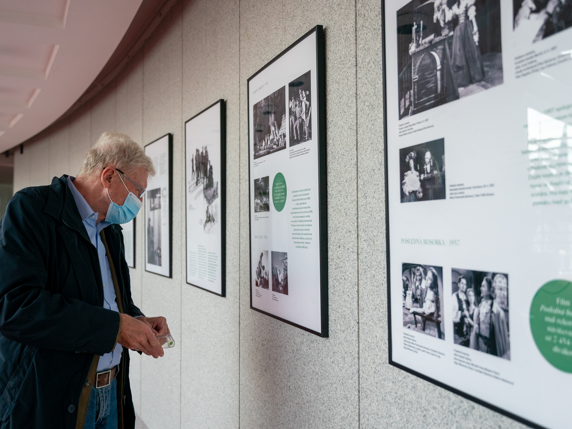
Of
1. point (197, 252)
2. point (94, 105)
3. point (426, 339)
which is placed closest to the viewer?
point (426, 339)

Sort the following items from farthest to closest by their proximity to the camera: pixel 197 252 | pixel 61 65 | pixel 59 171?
pixel 59 171
pixel 61 65
pixel 197 252

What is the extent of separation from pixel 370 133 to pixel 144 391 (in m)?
3.45

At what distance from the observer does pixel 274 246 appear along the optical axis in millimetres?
2044

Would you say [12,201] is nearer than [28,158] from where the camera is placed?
Yes

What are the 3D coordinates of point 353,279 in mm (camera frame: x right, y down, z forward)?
(227, 220, 1587)

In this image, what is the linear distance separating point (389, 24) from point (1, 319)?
1.59 meters

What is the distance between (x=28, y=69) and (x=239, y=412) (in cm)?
416

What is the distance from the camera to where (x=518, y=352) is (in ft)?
3.37

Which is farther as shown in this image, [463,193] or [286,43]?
[286,43]

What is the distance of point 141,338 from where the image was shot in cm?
173

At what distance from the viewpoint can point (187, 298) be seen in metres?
3.16

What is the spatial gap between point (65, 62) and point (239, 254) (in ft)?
10.1

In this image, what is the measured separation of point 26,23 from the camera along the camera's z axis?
3.39 m

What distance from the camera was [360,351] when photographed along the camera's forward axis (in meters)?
1.56

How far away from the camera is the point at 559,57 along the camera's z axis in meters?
0.94

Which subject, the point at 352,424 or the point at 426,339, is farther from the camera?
the point at 352,424

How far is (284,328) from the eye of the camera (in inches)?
79.5

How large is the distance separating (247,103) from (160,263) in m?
1.86

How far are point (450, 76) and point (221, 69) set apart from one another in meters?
1.78

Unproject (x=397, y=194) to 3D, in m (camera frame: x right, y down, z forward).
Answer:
(0.32, -0.06, 1.35)

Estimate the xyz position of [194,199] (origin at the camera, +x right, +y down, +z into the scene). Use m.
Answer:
(-0.61, -0.10, 3.03)

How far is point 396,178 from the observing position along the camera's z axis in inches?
53.2
